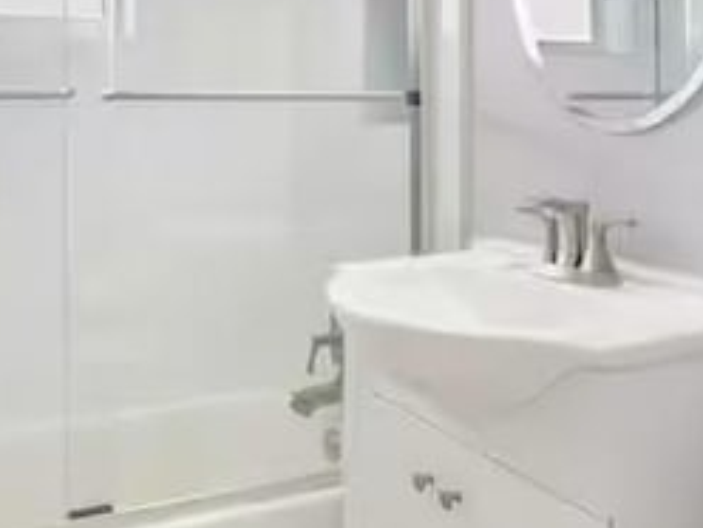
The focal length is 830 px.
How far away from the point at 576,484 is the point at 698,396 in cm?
19

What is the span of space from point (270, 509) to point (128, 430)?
0.65 m

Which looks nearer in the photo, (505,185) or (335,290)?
(335,290)

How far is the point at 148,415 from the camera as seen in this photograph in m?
2.33

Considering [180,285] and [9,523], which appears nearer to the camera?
[9,523]

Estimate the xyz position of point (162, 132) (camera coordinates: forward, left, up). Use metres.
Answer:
(2.29, 0.54, 0.38)

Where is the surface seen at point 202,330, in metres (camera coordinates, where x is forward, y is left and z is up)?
(2.43, 0.44, -0.18)

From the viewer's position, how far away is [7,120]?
2203mm

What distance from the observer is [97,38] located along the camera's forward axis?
2.22 metres

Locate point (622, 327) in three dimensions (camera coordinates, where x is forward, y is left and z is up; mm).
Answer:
(1121, -333, -71)

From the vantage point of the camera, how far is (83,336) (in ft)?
7.65

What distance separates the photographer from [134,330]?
2370mm

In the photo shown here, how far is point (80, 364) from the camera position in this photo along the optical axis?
2.36 meters

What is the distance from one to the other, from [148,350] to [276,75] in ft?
2.85

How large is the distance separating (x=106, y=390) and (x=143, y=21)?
3.43 ft

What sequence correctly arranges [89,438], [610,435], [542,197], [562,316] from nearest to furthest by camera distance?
[610,435]
[562,316]
[542,197]
[89,438]

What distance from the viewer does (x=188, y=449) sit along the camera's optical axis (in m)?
2.19

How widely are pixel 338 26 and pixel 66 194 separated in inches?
34.9

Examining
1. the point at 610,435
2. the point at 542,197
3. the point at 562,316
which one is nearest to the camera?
the point at 610,435

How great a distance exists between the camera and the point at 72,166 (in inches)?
88.1

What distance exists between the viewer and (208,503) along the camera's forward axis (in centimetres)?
180

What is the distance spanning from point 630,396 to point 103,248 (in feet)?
5.41

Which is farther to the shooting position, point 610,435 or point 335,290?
point 335,290
